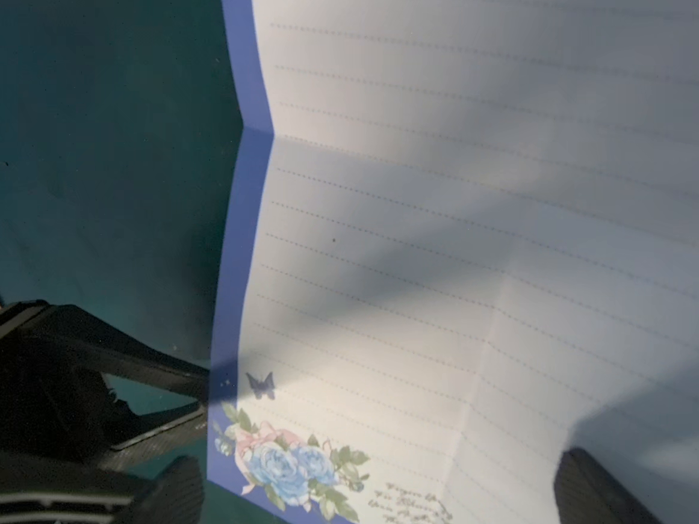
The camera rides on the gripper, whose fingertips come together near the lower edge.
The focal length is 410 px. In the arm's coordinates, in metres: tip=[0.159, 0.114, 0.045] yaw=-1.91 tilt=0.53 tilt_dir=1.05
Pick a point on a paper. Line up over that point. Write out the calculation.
Paper: pixel (599, 213)
Where the gripper would land: (430, 383)
Error right in the picture ~ 0.036 m
Error up in the picture ~ 0.057 m
Picture right, in the arm's axes = (cos(yaw), sin(yaw)) = (cos(-1.91), sin(-1.91)) = (-0.333, -0.943)
Picture up, in the arm's axes = (-sin(yaw), cos(yaw)) = (0.943, -0.333)
Move = error right * picture right + error up * picture up = 0.036 * (-0.333, -0.943) + 0.057 * (0.943, -0.333) = (0.042, -0.053) m
New position = tip + move = (0.159, 0.114) + (0.042, -0.053) = (0.201, 0.061) m
Length of the move = sqrt(0.042**2 + (-0.053)**2) = 0.068 m
Lined up before the move (within 0.02 m)? 0.068 >= 0.02, so no
